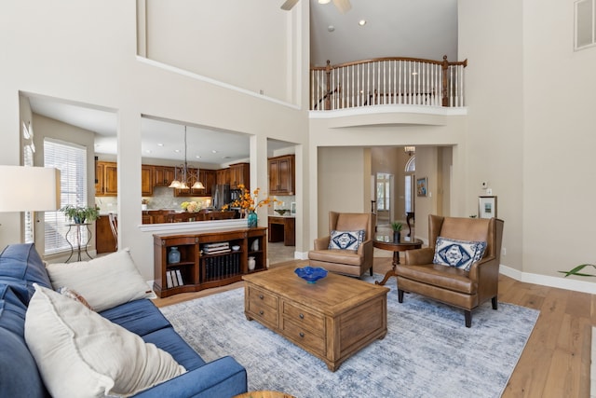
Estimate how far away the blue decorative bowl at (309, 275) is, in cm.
260.4
